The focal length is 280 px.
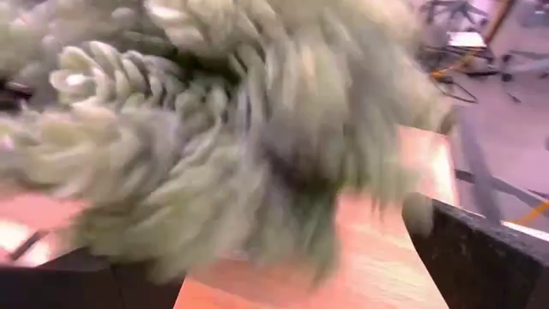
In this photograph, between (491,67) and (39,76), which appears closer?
(39,76)

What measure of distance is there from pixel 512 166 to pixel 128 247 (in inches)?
78.66

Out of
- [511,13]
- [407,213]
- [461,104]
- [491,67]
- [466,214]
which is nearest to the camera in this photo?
[466,214]

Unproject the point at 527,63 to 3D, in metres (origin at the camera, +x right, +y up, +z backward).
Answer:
(2.057, 0.753, -2.234)

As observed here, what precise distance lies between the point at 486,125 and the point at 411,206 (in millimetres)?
2137

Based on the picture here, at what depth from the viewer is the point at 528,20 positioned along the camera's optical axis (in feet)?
8.461

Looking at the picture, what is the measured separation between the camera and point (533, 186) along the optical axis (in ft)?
4.701

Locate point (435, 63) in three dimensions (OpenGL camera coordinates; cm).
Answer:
(132.9, 76.9, -228.2)

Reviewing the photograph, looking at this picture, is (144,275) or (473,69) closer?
(144,275)

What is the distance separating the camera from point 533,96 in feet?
6.799

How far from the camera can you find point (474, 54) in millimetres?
2266

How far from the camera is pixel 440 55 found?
87.90 inches

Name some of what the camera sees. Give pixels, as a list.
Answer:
- plant (214, 129)

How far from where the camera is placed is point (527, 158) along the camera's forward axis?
1.583 meters

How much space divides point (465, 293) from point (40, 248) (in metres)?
0.402

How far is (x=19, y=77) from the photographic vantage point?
0.105 metres

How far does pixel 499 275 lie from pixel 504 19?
3180 millimetres

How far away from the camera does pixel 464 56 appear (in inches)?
88.07
